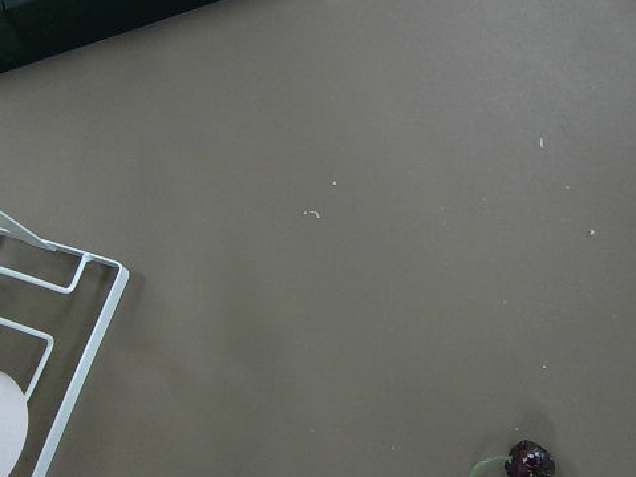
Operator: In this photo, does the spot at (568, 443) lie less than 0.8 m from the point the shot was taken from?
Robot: Yes.
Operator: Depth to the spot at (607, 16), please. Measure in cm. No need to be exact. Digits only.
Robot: 46
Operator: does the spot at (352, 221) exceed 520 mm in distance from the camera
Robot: No.
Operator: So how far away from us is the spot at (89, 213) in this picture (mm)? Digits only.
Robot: 424
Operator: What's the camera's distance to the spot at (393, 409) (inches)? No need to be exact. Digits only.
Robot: 14
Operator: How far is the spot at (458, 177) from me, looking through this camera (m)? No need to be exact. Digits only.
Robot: 0.42
